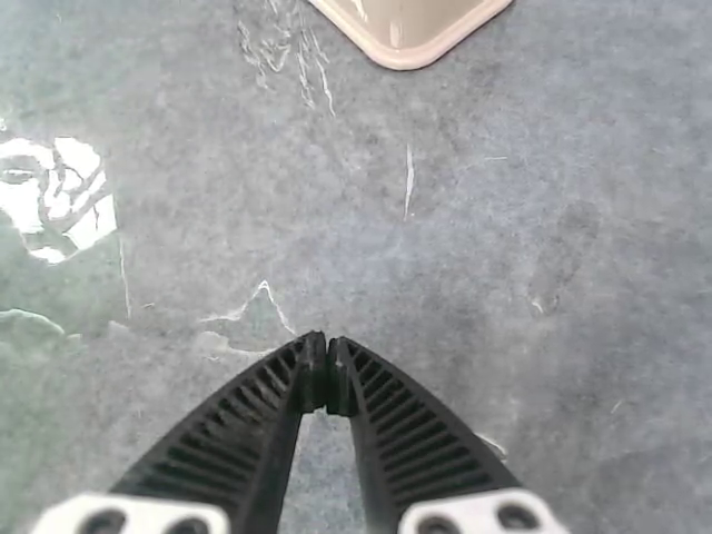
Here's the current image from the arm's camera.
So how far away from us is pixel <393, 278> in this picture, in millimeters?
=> About 168 millimeters.
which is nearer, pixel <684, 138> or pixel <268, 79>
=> Pixel <684, 138>.
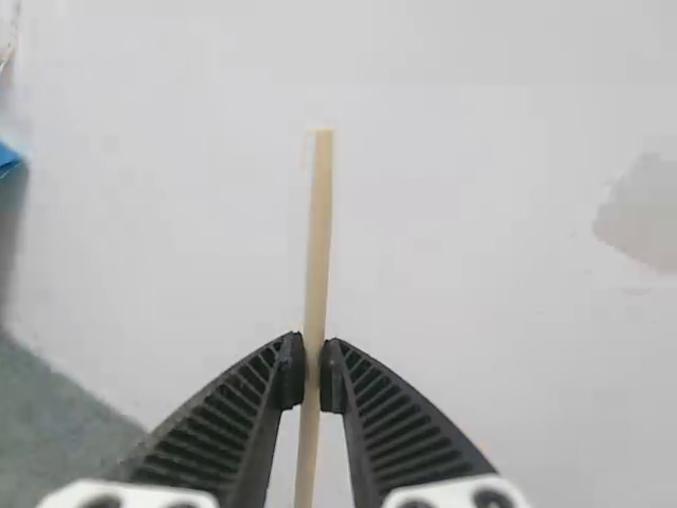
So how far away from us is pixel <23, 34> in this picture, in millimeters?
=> About 397 millimeters.
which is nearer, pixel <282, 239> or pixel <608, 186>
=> Pixel <608, 186>.
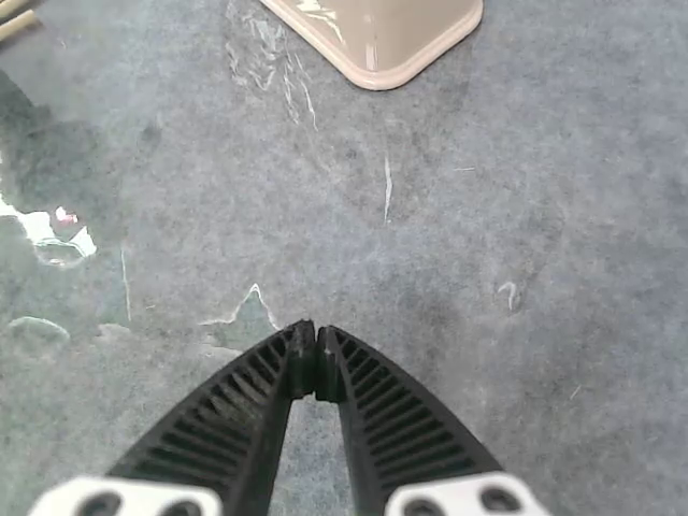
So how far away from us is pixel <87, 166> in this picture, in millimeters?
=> About 213 millimeters.
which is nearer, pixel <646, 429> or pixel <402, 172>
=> Pixel <646, 429>.
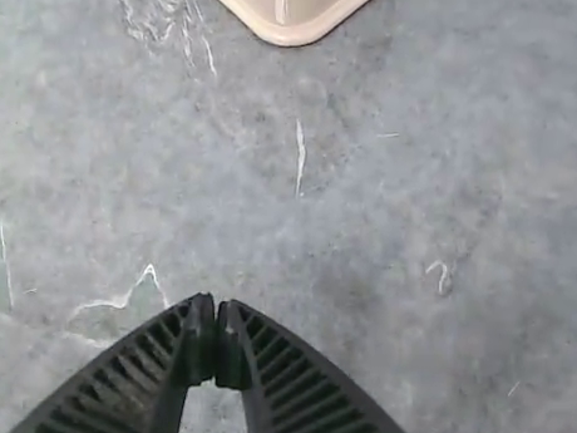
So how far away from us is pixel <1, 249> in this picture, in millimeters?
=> About 192 millimeters.
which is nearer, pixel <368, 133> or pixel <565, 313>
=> Pixel <565, 313>.
